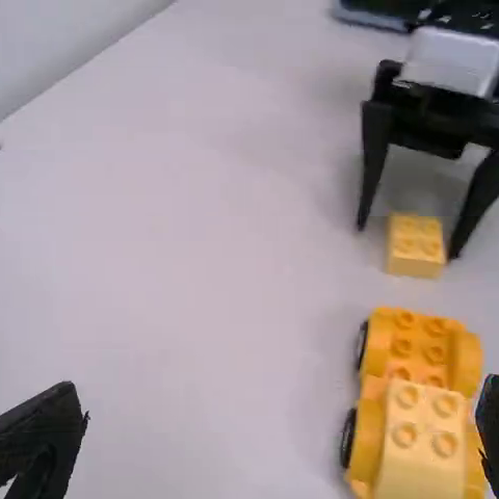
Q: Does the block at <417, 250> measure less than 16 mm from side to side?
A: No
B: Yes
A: A
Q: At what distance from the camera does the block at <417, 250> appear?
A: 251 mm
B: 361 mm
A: A
